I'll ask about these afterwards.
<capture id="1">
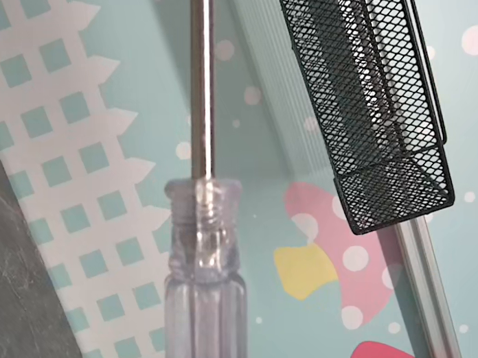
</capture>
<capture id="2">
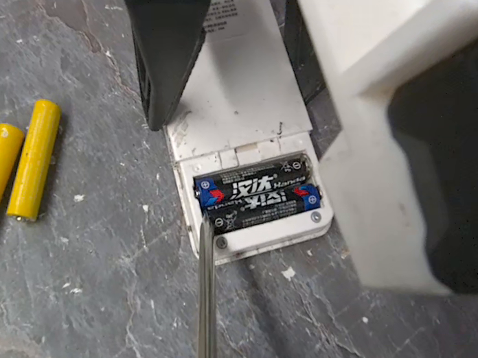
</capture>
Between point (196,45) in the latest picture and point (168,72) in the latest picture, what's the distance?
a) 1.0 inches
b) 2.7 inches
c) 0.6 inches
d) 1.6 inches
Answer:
c)
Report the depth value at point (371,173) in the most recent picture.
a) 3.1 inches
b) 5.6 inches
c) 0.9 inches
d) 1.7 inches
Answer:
a)
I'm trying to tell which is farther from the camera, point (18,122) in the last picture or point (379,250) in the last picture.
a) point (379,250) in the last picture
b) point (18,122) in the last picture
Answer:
b)
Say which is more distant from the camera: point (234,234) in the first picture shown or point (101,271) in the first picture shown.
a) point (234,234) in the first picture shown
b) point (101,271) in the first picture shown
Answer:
b)
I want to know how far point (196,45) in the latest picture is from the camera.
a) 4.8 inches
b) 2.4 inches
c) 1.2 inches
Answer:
a)
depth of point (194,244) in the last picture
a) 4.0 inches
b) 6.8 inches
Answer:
b)
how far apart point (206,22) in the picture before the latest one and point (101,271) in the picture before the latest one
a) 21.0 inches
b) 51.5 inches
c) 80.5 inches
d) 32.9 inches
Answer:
a)
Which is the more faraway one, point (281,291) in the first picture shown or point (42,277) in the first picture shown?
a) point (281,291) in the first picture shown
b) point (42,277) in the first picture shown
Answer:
a)
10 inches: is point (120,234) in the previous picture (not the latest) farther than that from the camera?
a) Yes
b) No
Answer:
a)
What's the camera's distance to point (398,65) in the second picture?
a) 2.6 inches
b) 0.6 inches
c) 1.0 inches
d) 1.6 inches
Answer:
a)
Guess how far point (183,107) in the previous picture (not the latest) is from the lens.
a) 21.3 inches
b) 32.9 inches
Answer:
a)
